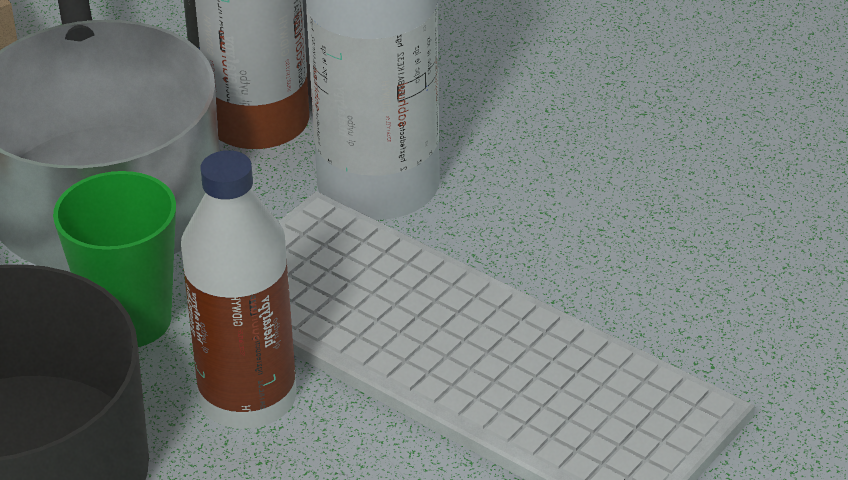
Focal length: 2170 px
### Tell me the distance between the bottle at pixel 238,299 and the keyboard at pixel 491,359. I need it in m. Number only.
0.18

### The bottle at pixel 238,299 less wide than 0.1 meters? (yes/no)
Yes

